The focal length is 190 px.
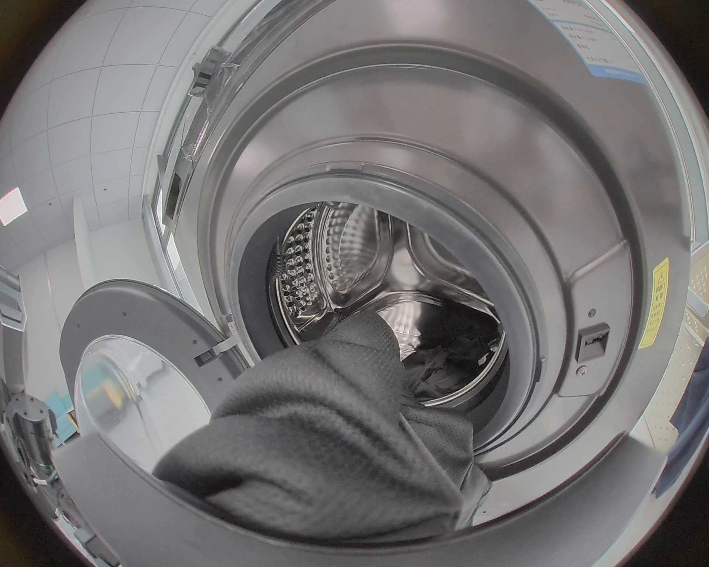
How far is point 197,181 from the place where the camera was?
0.537ft

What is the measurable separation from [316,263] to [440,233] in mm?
457

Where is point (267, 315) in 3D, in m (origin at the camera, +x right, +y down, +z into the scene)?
(-0.129, 0.048, 0.267)

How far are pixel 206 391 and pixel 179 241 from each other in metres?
0.25

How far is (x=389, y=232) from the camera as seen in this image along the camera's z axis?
37.9cm

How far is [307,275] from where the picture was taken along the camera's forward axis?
0.50 meters

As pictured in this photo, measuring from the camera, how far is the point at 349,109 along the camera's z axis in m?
0.08

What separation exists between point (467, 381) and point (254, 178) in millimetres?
396

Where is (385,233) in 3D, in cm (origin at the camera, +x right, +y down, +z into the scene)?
(6.4, -10.1, 38.8)

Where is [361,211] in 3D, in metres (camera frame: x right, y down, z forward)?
(0.015, -0.162, 0.419)

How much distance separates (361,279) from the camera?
46.5 cm

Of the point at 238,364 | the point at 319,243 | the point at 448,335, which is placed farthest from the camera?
the point at 319,243

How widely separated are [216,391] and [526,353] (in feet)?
1.18

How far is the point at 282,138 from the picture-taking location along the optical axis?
110 millimetres

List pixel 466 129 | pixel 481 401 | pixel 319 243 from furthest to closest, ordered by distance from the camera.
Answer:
pixel 319 243
pixel 481 401
pixel 466 129

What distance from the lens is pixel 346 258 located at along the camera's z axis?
47.8 cm

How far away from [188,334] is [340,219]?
1.272ft

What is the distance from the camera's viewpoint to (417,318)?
0.44 m

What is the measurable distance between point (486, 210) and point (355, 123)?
83 mm

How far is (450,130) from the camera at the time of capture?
6.9 cm

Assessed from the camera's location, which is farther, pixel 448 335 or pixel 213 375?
pixel 448 335

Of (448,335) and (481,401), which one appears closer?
(481,401)
